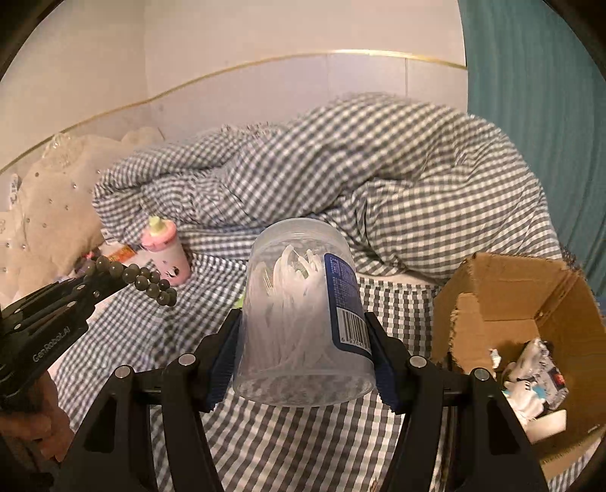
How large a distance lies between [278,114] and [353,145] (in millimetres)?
1015

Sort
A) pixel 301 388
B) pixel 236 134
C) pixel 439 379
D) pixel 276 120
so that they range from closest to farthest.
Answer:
pixel 439 379
pixel 301 388
pixel 236 134
pixel 276 120

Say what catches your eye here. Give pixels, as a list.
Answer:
- cardboard box [530, 303]

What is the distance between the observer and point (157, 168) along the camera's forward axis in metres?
0.503

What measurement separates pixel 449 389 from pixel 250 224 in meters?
0.467

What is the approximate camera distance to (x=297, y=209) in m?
0.442

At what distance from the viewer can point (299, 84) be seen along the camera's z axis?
99.5cm

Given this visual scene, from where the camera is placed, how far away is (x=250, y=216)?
466 millimetres

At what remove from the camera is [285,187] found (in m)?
0.403

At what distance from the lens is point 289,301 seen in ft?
0.318

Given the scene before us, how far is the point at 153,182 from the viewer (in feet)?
1.773

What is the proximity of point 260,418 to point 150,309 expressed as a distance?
334mm

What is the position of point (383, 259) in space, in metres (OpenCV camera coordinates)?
(0.152, 0.010, 0.426)

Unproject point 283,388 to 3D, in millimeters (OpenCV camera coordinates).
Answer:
(-8, 58, 88)

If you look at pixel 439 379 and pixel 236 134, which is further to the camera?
pixel 236 134

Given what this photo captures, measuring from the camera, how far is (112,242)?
0.670 m

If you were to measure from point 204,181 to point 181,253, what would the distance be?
0.176m

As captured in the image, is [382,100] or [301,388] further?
[382,100]
